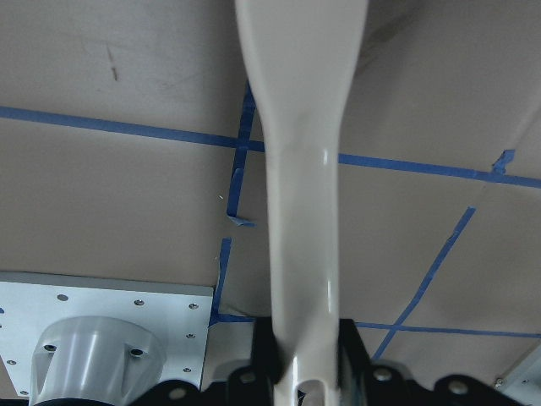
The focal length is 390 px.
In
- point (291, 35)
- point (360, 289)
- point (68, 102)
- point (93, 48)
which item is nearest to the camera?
point (291, 35)

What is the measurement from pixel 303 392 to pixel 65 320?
0.39 meters

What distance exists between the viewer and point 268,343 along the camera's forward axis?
137 mm

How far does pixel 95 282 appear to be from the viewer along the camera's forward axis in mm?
421

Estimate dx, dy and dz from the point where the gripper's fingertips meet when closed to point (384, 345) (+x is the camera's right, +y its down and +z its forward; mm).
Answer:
(143, 139, 387)

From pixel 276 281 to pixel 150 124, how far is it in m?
0.23

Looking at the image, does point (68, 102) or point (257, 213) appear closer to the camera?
point (68, 102)

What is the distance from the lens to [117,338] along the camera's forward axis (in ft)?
1.46

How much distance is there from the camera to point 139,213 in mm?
374

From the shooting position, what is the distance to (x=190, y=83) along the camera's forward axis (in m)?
0.30

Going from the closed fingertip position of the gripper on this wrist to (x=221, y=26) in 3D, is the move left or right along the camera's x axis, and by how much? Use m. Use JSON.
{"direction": "left", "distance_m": 0.049}

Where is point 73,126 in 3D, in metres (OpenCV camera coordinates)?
(-0.160, -0.063, 0.315)

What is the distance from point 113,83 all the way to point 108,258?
0.632 feet

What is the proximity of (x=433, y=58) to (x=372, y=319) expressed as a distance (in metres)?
0.33

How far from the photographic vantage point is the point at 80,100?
0.30 meters

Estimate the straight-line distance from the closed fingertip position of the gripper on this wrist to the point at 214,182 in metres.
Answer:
0.22

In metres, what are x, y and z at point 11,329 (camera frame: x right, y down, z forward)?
(-0.301, 0.144, 0.449)

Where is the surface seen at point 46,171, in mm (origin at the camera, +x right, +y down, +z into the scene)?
(-196, -29, 339)

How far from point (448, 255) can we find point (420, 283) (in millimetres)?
51

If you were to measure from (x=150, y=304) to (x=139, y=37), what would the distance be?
283 millimetres

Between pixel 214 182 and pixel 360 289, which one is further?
pixel 360 289

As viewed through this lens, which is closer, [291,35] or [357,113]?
[291,35]

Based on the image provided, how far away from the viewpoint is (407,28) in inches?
11.19

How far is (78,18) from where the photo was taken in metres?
0.27

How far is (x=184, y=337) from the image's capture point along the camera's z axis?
479 millimetres

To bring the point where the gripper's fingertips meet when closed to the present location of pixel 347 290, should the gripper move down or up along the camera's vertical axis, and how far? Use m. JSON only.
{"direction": "down", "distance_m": 0.045}

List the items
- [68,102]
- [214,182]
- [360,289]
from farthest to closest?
[360,289] > [214,182] > [68,102]
